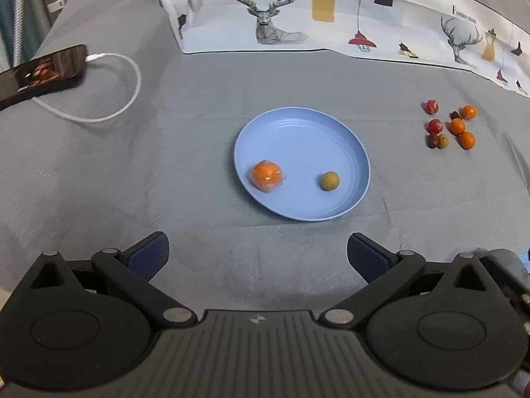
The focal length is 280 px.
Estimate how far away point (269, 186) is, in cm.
36.0
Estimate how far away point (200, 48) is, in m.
0.560
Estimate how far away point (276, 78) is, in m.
0.519
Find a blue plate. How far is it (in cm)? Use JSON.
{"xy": [306, 142], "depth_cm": 42.4}
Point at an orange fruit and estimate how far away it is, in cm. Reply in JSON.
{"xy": [466, 139], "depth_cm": 45.2}
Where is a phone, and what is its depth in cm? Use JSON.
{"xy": [59, 70], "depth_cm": 24.4}
